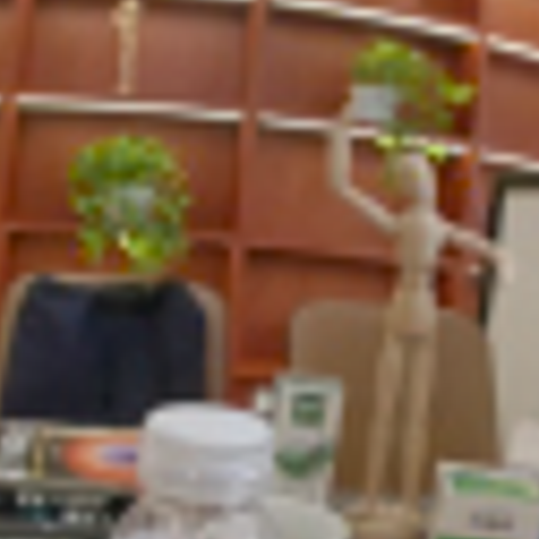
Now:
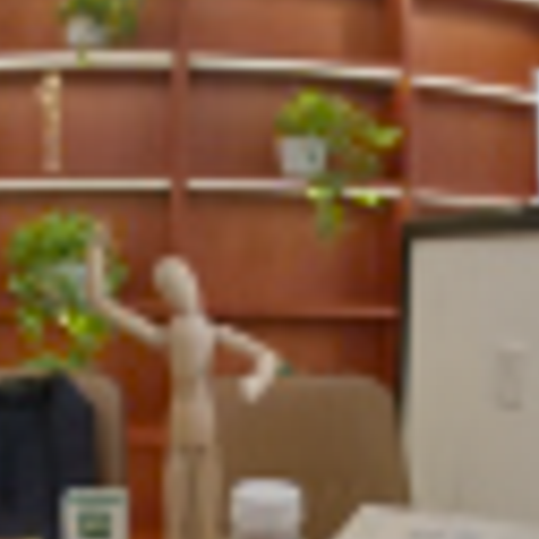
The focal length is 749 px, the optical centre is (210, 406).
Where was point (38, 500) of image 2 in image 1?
[137, 410]
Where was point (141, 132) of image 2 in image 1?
[214, 64]
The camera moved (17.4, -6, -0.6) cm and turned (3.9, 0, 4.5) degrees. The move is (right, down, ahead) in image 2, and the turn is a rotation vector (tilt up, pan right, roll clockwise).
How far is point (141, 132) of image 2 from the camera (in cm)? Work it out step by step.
Same point in image 1: (214, 64)
Lens distortion: too large to triangulate
Estimated depth ≈ 253.5 cm
